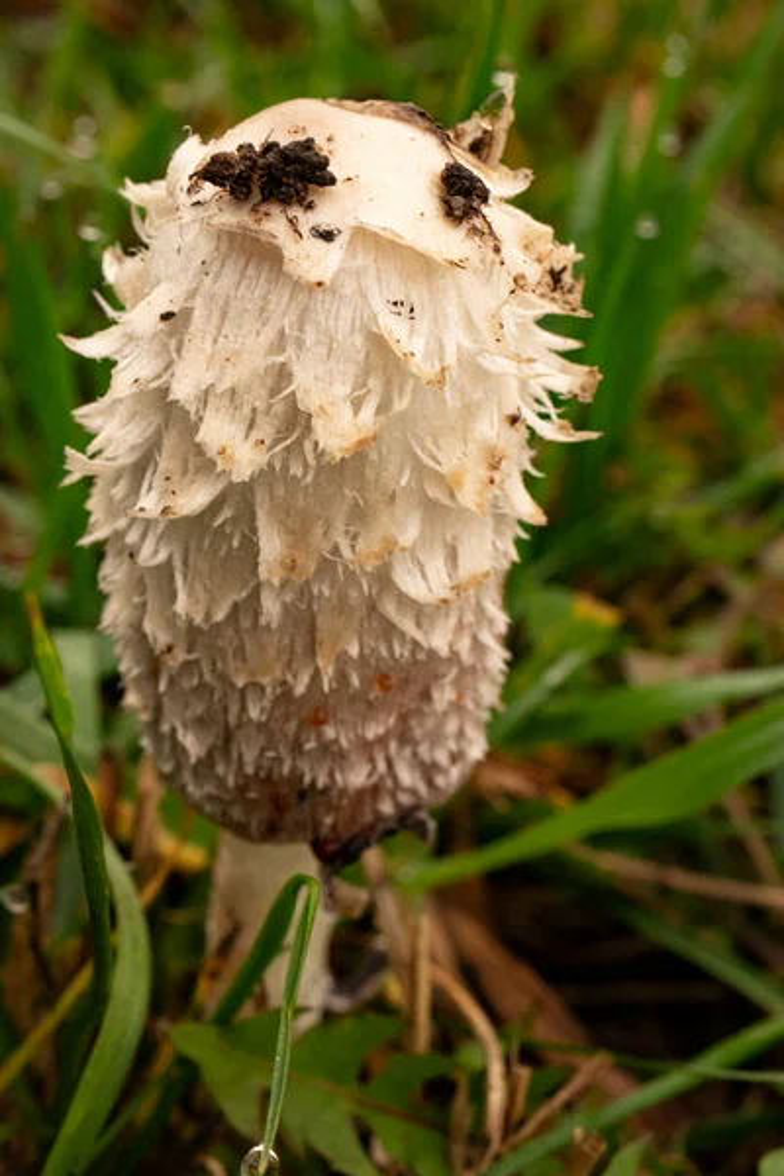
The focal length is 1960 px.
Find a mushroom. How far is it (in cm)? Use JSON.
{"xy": [318, 465], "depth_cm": 19.5}
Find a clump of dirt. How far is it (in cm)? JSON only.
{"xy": [269, 171], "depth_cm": 19.0}
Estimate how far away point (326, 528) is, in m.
0.198
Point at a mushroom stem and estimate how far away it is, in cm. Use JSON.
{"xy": [249, 912], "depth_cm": 25.6}
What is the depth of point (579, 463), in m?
0.343
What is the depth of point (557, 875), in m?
0.315
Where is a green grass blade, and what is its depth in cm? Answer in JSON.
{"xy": [79, 804], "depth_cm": 20.8}
